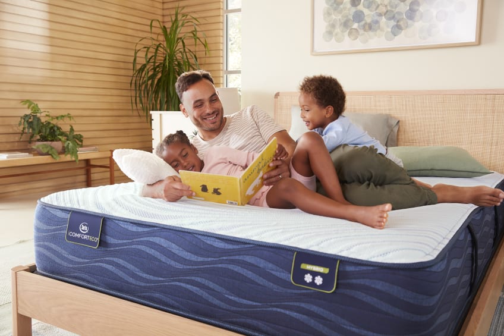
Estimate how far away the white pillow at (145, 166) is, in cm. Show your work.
Endpoints: (113, 159), (178, 175)
Physical span ~ 25.5 cm
Apparent span = sqrt((178 - 113)**2 + (175 - 159)**2) = 67 px
Focal length ~ 460 px
Depth = focal length * physical span / apparent span = 460 * 25.5 / 67 = 175.1 cm
